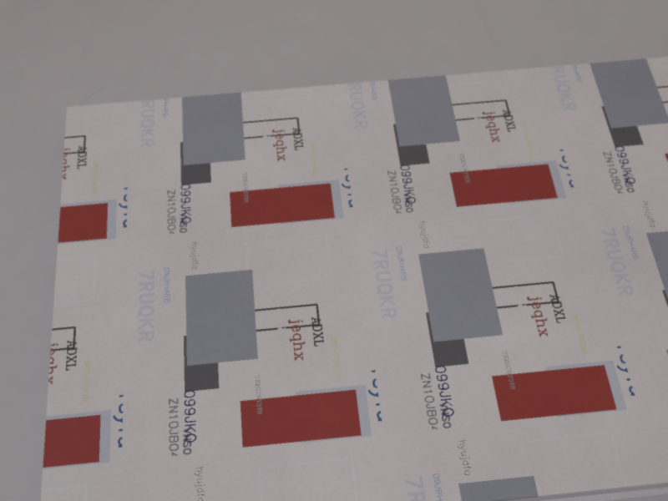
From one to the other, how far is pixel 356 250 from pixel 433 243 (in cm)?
1.9

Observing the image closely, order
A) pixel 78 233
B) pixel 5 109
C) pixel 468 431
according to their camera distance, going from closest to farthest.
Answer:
pixel 468 431
pixel 78 233
pixel 5 109

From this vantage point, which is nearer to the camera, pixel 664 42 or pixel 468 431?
pixel 468 431

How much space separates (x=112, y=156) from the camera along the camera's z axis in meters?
0.236

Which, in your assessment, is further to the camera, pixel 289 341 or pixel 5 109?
pixel 5 109

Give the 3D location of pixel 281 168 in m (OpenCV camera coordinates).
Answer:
(-0.014, -0.022, 0.234)

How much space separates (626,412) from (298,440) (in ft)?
0.240

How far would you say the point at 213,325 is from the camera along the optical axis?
0.210 m

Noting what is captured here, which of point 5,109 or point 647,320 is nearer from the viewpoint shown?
point 647,320

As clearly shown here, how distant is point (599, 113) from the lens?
0.795 ft

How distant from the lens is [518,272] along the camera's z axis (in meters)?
0.217

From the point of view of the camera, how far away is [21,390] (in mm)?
215

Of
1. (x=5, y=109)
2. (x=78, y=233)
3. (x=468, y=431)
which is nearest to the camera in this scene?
(x=468, y=431)

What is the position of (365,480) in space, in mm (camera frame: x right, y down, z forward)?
(7, 49, 191)

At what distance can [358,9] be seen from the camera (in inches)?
10.98

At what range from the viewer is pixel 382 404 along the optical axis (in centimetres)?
20.0

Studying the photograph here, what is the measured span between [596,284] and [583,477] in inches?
1.89

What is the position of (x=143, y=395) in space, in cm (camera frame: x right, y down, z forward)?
(-4.3, 3.3, 20.2)

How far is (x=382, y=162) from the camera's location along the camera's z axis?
0.234m

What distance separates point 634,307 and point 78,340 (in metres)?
0.131

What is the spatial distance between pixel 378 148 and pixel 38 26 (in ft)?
0.388

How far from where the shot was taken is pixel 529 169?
23.3 centimetres
